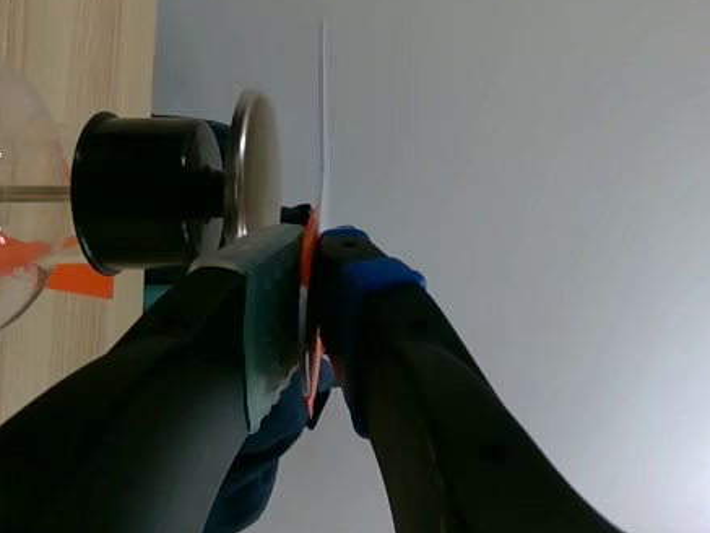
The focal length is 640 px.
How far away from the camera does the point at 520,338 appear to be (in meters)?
1.266

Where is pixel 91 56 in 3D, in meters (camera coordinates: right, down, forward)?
(-0.171, -0.137, 0.408)

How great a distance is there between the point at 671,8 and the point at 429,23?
1.142 ft

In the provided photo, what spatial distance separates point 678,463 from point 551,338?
55.0cm

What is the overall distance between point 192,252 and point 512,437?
99 millimetres

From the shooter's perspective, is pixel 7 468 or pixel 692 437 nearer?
pixel 7 468

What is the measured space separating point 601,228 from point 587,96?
252 mm

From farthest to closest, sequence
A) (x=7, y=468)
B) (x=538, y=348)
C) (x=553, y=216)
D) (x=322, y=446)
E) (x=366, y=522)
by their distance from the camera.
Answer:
(x=366, y=522) > (x=322, y=446) > (x=538, y=348) > (x=553, y=216) > (x=7, y=468)

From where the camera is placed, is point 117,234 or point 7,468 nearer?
point 7,468

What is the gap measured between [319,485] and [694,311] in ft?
3.129

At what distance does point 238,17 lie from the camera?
0.899 meters

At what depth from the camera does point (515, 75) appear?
0.942m

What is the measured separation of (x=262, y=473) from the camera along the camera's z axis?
24.87 inches

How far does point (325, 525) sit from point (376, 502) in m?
0.174

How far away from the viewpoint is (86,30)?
0.402m

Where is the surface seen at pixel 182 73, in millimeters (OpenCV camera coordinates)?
(-259, -291, 950)

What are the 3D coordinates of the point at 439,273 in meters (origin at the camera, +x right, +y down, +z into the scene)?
(0.156, 0.013, 1.171)

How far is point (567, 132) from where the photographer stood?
99.4cm

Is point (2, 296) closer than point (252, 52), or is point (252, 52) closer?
point (2, 296)

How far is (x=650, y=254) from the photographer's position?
3.697 ft

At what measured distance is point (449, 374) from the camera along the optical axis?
80 millimetres

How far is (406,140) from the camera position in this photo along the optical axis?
1.010 m

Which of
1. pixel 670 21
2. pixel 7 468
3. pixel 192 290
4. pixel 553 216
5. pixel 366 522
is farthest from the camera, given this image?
pixel 366 522
